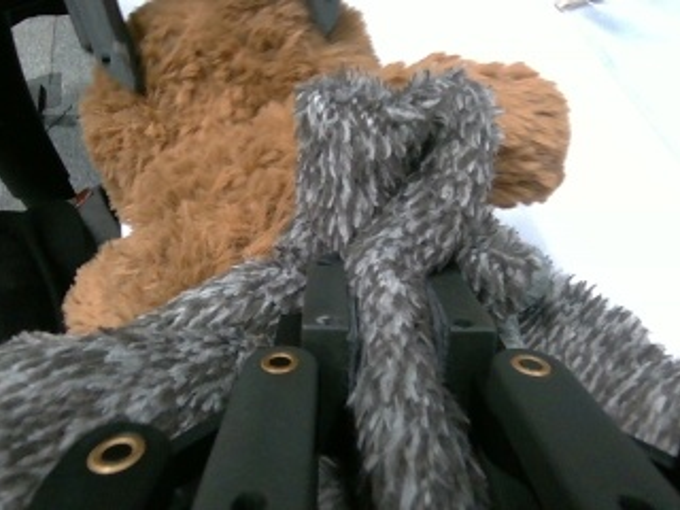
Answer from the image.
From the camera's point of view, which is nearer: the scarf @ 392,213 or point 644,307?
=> the scarf @ 392,213
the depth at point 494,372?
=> approximately 6.9 centimeters
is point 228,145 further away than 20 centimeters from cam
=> no
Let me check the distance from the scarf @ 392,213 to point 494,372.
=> approximately 3.8 centimeters
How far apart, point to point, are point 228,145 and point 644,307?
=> approximately 19.5 centimeters
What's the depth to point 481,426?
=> approximately 7.1 centimeters
